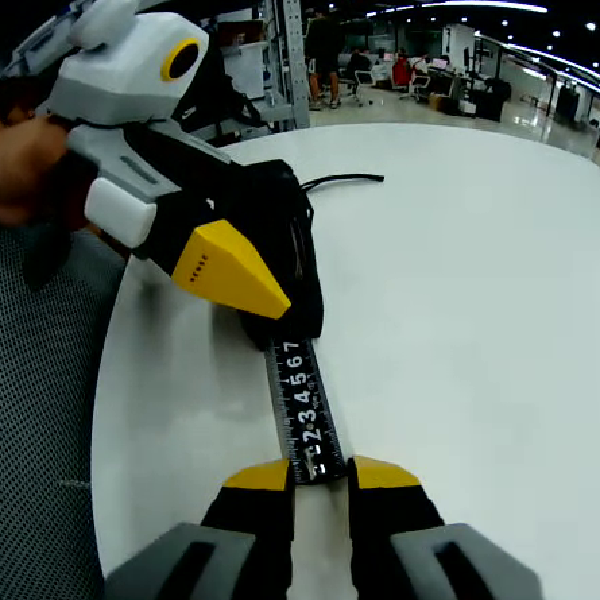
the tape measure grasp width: 2.6 cm
